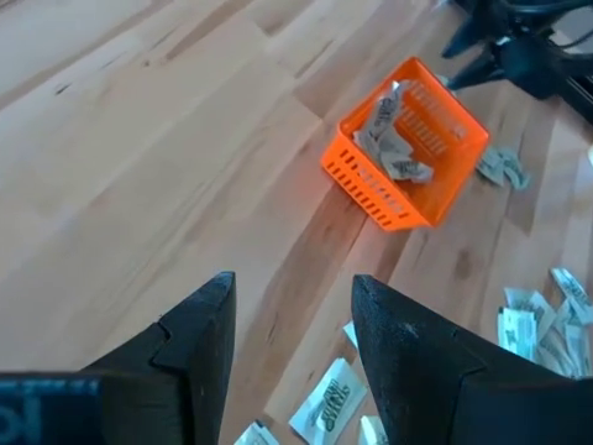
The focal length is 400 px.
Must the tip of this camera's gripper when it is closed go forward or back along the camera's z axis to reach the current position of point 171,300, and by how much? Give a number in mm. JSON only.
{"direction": "forward", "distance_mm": 155}

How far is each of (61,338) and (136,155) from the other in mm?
139

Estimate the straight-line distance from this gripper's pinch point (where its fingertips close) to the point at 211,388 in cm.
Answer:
3.8

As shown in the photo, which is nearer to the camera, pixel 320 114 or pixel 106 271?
pixel 106 271

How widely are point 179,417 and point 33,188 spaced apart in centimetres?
25.2

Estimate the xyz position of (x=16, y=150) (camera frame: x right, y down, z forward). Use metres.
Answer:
(-0.189, -0.049, 0.254)

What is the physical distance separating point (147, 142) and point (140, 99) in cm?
4.0

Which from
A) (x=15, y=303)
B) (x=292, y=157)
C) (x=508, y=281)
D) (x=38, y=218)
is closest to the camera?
(x=15, y=303)

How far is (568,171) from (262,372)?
0.518 metres

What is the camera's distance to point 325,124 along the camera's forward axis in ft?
1.297

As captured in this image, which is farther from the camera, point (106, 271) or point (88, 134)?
point (88, 134)

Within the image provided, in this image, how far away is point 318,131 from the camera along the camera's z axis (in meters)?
0.387

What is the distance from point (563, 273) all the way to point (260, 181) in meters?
0.364

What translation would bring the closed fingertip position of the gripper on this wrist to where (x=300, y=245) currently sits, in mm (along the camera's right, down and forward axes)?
(2, -2, 219)

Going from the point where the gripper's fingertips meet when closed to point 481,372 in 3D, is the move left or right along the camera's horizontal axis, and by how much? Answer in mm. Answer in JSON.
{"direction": "right", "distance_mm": 26}

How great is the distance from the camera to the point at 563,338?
425 millimetres

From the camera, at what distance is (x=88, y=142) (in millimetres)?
279

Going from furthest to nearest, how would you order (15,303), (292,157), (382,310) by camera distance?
(292,157) > (15,303) > (382,310)

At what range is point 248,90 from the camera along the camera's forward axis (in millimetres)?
367

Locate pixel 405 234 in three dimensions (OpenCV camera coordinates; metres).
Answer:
(0.102, 0.011, 0.387)

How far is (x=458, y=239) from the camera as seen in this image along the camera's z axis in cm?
41.7

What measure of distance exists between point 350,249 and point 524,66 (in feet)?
0.777

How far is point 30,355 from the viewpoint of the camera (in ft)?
0.709

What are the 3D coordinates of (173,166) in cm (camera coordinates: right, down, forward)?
(-9.6, -4.4, 30.4)

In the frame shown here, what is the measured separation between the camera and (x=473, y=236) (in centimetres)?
42.9

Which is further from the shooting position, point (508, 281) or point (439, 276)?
point (508, 281)

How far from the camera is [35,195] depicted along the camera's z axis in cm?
24.9
